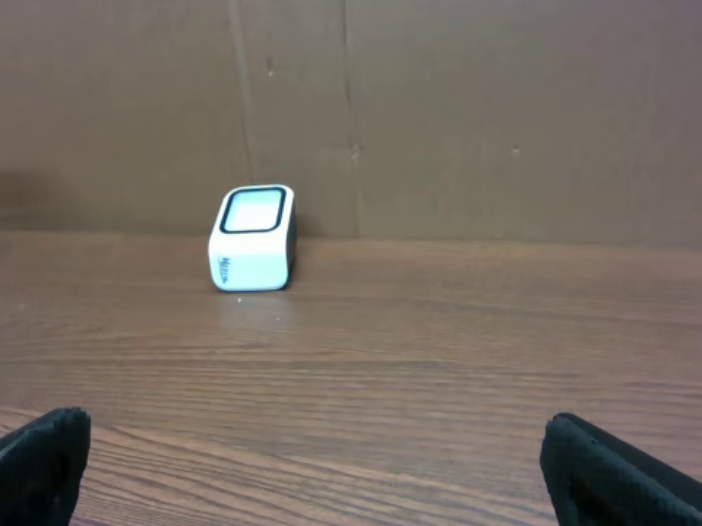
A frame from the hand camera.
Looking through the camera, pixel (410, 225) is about 0.636 metres away.
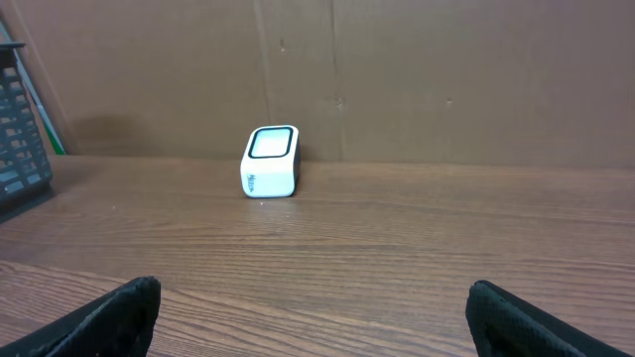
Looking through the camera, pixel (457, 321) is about 0.291 metres away.
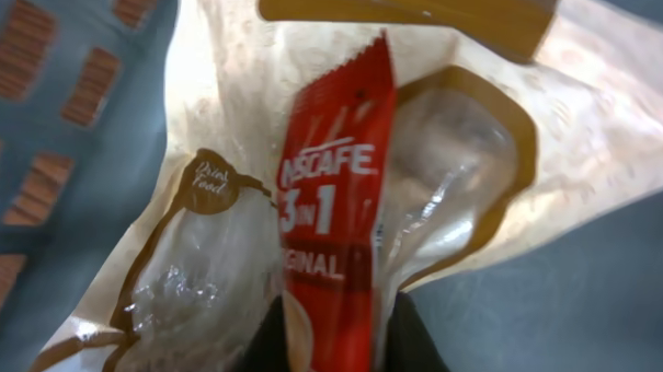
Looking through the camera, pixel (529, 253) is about 0.113 metres away.
